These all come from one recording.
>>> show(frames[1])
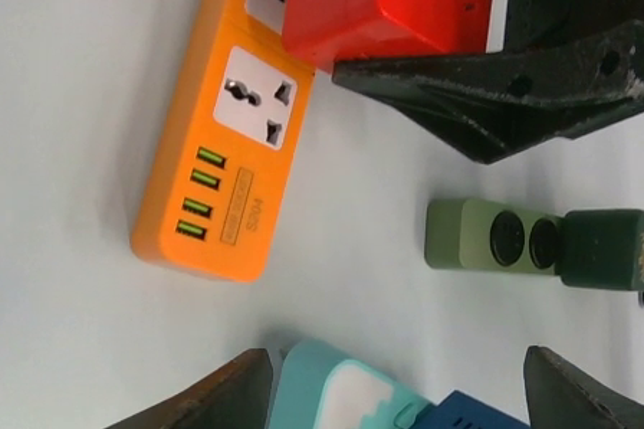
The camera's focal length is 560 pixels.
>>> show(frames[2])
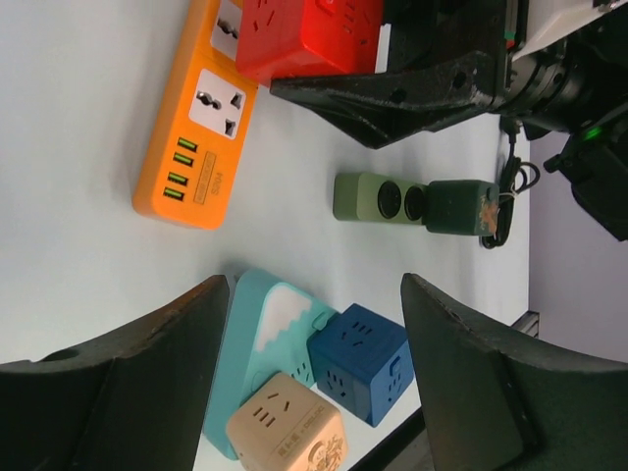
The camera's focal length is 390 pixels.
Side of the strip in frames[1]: left.
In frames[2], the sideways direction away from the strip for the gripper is right.
